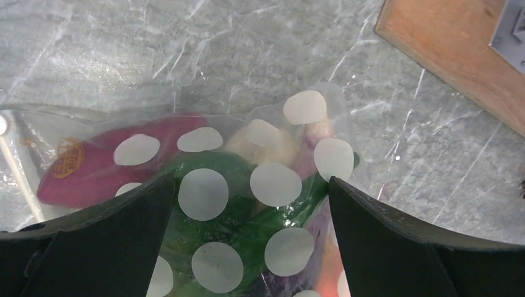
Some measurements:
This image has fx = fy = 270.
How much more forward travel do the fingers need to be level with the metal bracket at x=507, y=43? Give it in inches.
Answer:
Around 10.2 in.
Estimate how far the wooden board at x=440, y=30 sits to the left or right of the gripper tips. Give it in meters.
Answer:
0.212 m right.
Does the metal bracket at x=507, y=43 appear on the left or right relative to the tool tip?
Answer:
Right.
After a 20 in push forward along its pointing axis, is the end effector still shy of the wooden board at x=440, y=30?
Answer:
No.
